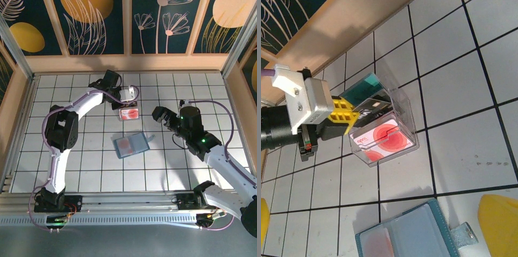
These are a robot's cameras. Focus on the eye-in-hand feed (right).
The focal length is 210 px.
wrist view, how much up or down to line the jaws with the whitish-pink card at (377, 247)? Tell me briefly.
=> Estimate: 22.5 centimetres down.
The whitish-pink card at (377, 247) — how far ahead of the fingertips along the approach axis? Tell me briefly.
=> The whitish-pink card at (377, 247): 13.6 centimetres.
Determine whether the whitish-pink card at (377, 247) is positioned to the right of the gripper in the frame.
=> Yes
